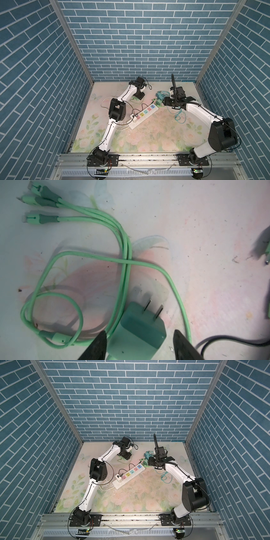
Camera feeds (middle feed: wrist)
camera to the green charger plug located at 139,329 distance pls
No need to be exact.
Approximately 0.10 m.

